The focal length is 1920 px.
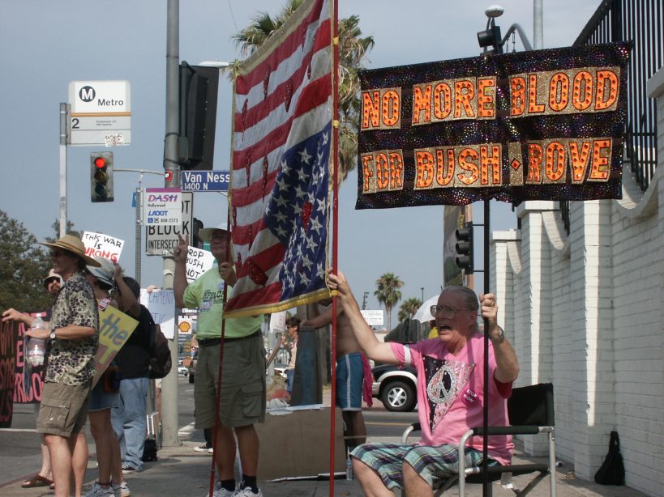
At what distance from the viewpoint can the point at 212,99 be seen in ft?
76.4

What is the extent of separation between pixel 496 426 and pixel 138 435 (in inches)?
350

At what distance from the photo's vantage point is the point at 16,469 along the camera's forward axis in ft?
62.9

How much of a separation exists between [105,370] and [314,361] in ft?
23.5

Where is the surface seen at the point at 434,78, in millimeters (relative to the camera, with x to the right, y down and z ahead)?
(537, -897, 10081)

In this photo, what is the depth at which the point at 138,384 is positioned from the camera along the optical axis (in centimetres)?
1800

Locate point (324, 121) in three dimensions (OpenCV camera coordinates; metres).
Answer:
(-0.04, -0.66, 10.05)

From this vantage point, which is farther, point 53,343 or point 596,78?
point 53,343

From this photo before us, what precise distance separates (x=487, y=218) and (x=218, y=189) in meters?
13.0

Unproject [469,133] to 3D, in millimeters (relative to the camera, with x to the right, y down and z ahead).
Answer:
(708, -593, 9918)

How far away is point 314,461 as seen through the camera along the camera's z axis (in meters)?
16.8

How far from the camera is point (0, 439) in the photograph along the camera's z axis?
84.9ft

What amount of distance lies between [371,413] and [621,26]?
25866 mm

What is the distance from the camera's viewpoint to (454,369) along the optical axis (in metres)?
10.2

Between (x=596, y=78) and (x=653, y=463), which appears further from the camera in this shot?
(x=653, y=463)

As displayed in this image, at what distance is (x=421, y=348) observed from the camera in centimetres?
1055

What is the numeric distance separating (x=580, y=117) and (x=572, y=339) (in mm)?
9404

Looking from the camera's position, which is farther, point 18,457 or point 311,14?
point 18,457

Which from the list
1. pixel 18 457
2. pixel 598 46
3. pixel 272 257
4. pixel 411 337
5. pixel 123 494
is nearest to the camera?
pixel 598 46

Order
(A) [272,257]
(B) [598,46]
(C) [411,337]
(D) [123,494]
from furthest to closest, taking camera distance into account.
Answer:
(C) [411,337] > (D) [123,494] > (A) [272,257] > (B) [598,46]

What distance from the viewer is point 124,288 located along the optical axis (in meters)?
15.1

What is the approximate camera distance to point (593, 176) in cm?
970

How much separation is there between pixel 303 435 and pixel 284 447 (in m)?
0.21
